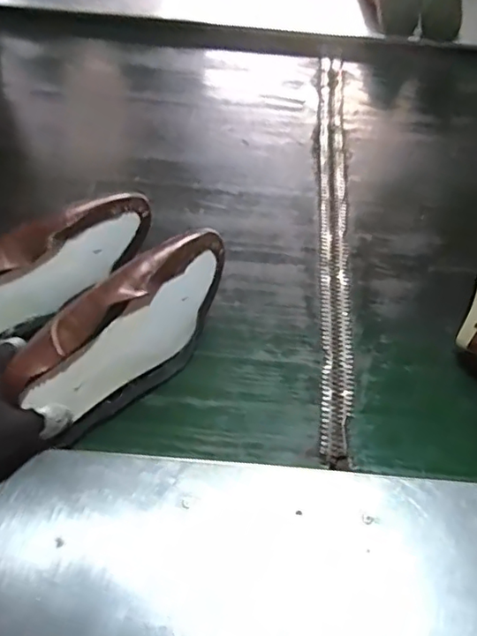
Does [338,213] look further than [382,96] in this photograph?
No

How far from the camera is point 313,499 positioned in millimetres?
500

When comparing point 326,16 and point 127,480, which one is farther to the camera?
point 326,16

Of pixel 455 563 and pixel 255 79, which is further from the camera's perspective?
pixel 255 79

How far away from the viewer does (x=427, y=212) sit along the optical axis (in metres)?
0.777

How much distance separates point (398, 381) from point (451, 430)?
0.240ft

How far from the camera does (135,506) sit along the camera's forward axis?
0.496 metres

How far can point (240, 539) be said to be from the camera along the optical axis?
1.574 ft

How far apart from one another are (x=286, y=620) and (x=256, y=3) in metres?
1.028

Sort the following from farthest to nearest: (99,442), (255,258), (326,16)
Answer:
(326,16) > (255,258) > (99,442)

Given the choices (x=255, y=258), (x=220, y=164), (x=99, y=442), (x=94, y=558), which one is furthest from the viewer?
(x=220, y=164)

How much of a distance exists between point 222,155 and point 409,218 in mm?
271

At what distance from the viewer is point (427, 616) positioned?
0.449m

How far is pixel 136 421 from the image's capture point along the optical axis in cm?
57.1

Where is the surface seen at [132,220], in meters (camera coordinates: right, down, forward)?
(-0.119, -0.108, 0.656)

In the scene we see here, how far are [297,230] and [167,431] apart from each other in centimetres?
31.4

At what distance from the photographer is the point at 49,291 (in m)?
0.625

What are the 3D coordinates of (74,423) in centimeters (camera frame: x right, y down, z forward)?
(-15.7, 10.2, 55.4)

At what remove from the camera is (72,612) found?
440 millimetres

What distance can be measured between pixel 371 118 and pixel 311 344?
1.432ft

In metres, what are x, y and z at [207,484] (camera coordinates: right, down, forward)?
(-0.028, 0.150, 0.511)

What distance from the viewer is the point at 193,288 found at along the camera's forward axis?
0.600m

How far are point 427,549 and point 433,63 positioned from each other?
2.522 ft
